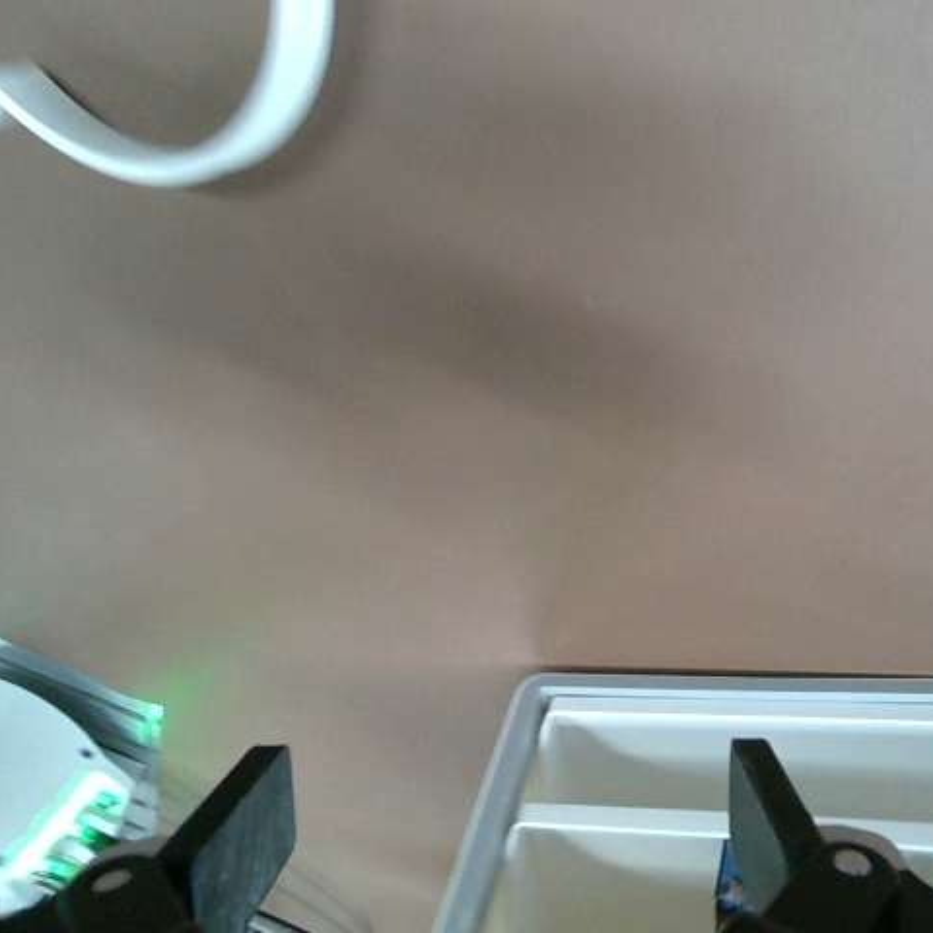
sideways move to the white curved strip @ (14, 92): Left 8.3 in.
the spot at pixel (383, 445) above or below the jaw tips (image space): Above.
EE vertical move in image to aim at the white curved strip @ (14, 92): Up.
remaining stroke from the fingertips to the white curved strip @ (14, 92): 6.1 in.
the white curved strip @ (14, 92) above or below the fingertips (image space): Above.
